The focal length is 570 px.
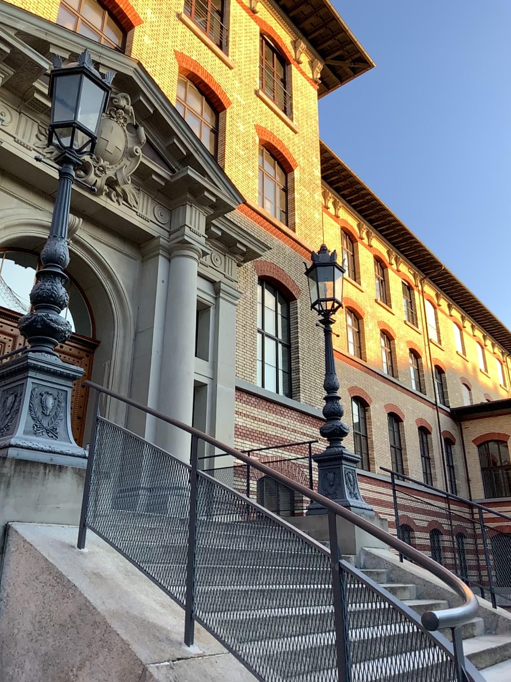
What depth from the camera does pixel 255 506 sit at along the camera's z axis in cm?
249

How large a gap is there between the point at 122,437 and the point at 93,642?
1158 mm

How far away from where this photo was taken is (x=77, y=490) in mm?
3805

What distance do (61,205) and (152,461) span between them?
2609 millimetres

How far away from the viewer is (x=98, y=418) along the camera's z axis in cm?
368

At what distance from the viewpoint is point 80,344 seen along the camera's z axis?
4492mm

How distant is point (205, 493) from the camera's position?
9.14ft

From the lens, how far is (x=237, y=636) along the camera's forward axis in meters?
2.41

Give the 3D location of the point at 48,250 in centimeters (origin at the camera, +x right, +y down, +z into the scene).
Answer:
(-168, -68, 459)

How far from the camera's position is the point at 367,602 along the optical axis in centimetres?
190

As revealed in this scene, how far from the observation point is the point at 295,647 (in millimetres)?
2129

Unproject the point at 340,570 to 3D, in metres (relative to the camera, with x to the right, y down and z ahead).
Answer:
(0.31, 0.85, 2.04)

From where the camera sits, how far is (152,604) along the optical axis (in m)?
2.85

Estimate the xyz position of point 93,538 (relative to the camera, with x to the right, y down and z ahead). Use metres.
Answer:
(-0.99, 1.25, 3.46)

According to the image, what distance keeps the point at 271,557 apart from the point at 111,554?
135cm
